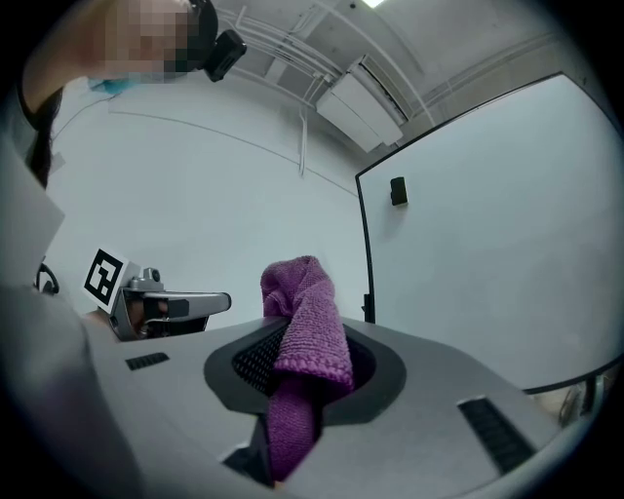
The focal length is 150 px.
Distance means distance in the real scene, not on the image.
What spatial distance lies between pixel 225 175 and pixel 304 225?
0.600 metres

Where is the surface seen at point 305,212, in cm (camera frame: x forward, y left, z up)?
(104.1, 2.8, 24.5)

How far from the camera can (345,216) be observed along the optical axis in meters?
1.294

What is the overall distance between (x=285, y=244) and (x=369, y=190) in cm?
55.3

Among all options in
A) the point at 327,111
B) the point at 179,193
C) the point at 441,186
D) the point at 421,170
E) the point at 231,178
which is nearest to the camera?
the point at 441,186

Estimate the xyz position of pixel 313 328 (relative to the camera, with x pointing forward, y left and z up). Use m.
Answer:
(0.064, -0.002, -0.039)

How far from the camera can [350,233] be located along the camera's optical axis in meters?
1.275

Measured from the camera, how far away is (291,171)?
3.504 ft

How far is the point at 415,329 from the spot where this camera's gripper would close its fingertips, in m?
0.468

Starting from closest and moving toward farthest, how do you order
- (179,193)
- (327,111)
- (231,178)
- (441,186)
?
(441,186), (179,193), (231,178), (327,111)

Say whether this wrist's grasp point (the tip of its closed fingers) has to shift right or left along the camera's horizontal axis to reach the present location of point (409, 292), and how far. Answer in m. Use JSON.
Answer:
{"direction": "right", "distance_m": 0.328}

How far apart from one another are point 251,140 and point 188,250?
90.0 centimetres

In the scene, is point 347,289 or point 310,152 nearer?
point 347,289

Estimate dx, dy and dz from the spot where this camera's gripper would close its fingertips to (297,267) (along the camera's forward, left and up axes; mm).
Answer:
(3, 2, 37)

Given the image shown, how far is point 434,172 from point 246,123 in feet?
4.373

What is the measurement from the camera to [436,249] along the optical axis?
36.6 centimetres

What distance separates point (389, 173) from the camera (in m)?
0.540

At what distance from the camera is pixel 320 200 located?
1160 millimetres

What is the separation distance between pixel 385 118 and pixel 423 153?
139.0 cm

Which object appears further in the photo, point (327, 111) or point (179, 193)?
point (327, 111)

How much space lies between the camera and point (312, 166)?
1226 mm

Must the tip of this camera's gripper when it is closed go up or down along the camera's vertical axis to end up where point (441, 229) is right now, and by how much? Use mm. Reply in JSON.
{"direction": "up", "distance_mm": 106}

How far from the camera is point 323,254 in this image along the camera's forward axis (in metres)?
1.034

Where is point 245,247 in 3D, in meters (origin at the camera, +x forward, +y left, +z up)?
(0.749, 0.344, -0.001)

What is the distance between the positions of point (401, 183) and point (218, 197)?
881 mm

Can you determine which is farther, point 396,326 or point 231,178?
point 231,178

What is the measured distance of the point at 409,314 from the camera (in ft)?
1.288
